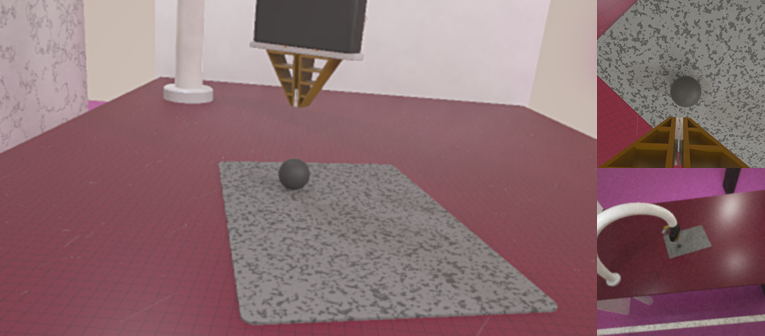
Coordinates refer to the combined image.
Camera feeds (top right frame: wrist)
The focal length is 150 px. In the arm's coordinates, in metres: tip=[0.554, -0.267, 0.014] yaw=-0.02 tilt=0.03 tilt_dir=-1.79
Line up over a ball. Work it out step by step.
Ball: at (685, 91)
Spot straight below the gripper: (681, 87)
Error right in the picture ≈ 0.005 m
Error up in the picture ≈ -0.003 m
Picture right, in the arm's axes = (cos(yaw), sin(yaw)) = (cos(-0.02), sin(-0.02)) = (1.000, -0.020)
Picture up, in the arm's axes = (-sin(yaw), cos(yaw)) = (0.020, 1.000)
Move = error right * picture right + error up * picture up = 0.005 * (1.000, -0.020) + (-0.003) * (0.020, 1.000) = (0.005, -0.003) m
New position = tip + move = (0.554, -0.267) + (0.005, -0.003) = (0.559, -0.270) m
Distance to move = sqrt(0.005^2 + (-0.003)^2) = 0.006 m
Lined up before moving (within 0.02 m)? 0.006 < 0.02, so yes
